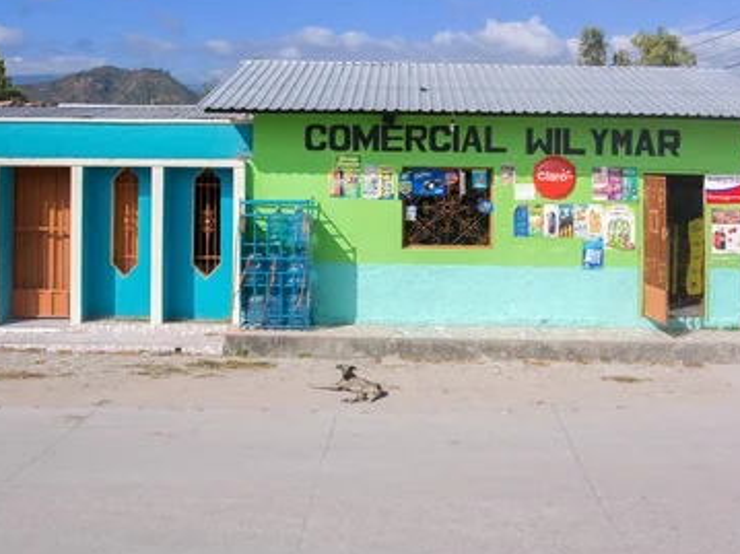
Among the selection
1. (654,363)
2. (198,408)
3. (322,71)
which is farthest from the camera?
(322,71)

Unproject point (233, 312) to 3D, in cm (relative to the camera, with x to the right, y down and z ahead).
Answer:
(-173, 44, 1392)

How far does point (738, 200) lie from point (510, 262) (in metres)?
3.03

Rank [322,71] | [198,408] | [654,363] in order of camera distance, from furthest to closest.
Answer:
[322,71] → [654,363] → [198,408]

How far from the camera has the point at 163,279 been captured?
14.4m

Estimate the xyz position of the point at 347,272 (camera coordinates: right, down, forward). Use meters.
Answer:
(-0.29, -0.05, 13.98)

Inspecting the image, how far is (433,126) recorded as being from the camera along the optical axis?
13737 millimetres

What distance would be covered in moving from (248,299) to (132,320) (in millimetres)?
1818

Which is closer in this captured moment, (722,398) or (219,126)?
(722,398)

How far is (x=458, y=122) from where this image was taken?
13.7 meters

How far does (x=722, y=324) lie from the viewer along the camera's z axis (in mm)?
13894

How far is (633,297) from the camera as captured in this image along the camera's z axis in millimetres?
13886

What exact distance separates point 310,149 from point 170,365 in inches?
130

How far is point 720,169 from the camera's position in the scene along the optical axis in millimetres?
13699

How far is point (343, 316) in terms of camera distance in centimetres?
1401

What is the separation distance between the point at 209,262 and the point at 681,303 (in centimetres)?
717

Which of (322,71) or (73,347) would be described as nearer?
(73,347)

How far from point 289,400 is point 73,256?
187 inches

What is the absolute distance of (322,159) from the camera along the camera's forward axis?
13868mm

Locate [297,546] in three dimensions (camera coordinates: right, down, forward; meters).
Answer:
(-0.43, 1.63, 6.64)

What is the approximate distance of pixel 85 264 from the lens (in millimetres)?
14511

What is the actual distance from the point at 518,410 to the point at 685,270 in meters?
8.05

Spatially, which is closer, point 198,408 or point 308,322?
point 198,408
